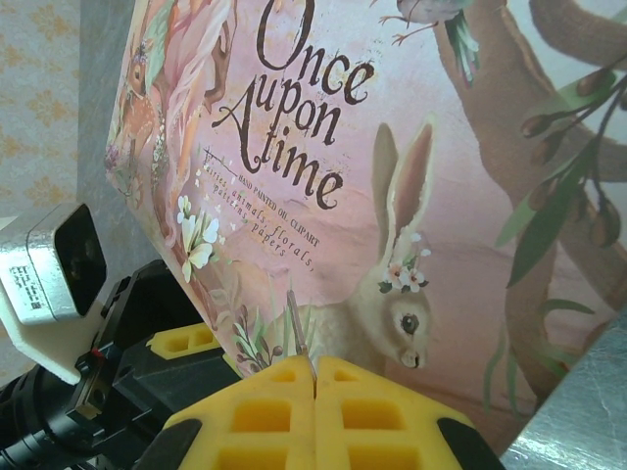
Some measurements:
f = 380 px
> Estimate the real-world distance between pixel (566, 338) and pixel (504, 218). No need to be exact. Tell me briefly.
Straight line: 2 cm.
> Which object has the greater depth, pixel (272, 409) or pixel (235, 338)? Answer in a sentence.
Pixel (235, 338) is deeper.
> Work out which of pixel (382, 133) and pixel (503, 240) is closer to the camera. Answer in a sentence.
Pixel (503, 240) is closest.
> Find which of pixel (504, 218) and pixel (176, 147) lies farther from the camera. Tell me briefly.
Looks like pixel (176, 147).
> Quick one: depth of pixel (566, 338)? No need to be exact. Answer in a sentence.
That's 6 cm.
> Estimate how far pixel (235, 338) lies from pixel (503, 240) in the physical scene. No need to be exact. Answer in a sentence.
It comes to 10 cm.
